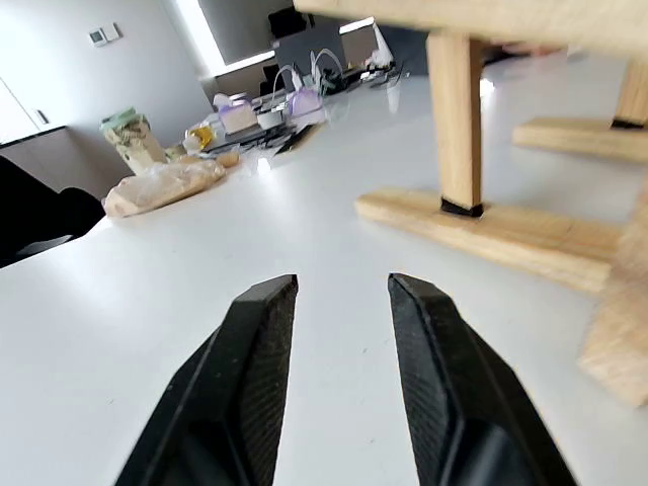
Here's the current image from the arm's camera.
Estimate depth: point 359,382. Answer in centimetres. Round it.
15 centimetres.
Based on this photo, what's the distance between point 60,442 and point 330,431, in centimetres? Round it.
16 centimetres.
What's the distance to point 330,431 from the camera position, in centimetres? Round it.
13 centimetres.
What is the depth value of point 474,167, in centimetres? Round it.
20 centimetres.
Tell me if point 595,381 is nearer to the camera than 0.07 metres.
No.
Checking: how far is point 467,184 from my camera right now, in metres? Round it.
0.20 metres.
